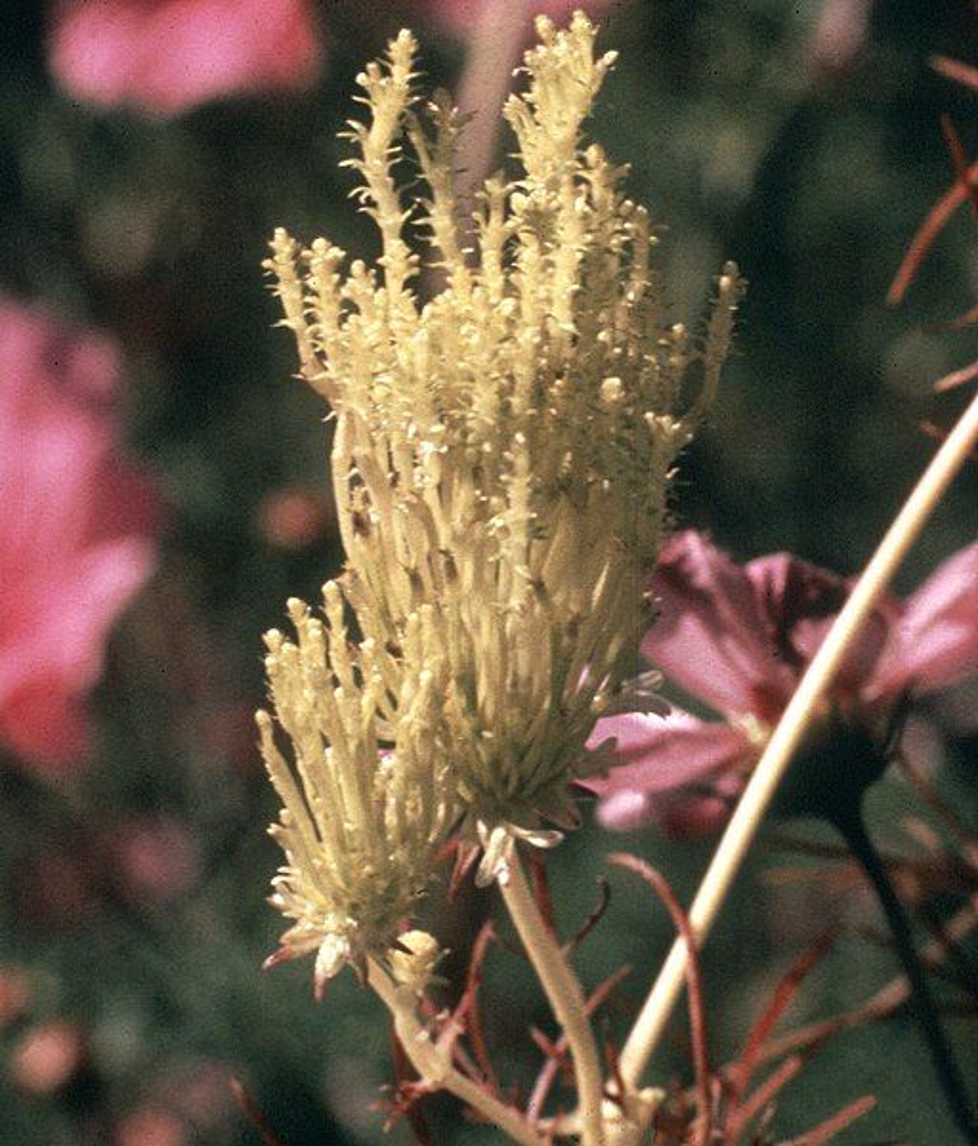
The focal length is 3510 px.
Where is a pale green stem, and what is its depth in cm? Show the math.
Position in the image: (560, 997)
Opposite edges: (514, 848), (602, 1139)
Apparent size = √((602 - 514)² + (1139 - 848)²) = 304 px
True size ≈ 3.6 cm
Distance = focal length · true size / apparent size = 3510 · 3.6 / 304 = 41.6 cm
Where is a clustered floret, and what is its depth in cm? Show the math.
Position in the image: (474, 495)
Opposite edges: (382, 954), (551, 21)
Apparent size = √((551 - 382)² + (954 - 21)²) = 948 px
True size ≈ 10.7 cm
Distance = focal length · true size / apparent size = 3510 · 10.7 / 948 = 39.6 cm
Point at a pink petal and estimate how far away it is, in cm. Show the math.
Position in the image: (715, 631)
Opposite edges: (669, 541), (763, 719)
Apparent size = √((763 - 669)² + (719 - 541)²) = 201 px
True size ≈ 2.8 cm
Distance = focal length · true size / apparent size = 3510 · 2.8 / 201 = 48.9 cm
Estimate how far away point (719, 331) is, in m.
0.40
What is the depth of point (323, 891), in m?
0.40
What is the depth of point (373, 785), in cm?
39.2
